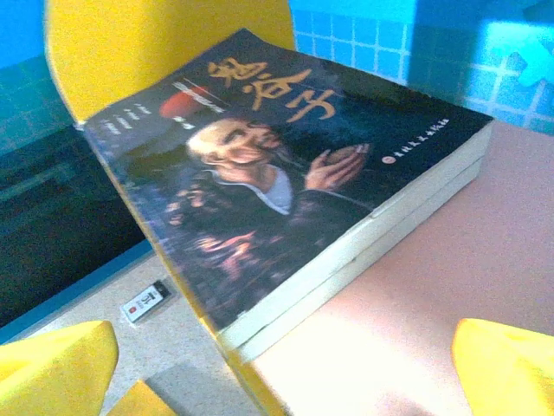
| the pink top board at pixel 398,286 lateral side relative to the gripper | Right |
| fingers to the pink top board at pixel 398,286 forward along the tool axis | 0.041 m |
